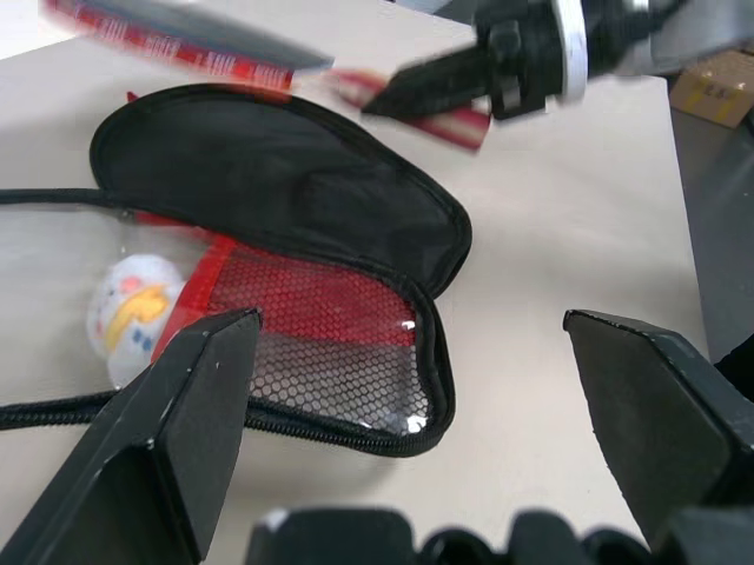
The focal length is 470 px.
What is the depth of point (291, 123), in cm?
37.2
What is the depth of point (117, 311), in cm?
19.1
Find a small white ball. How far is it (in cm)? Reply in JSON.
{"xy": [136, 311], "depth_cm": 18.9}
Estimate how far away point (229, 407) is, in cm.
8.2
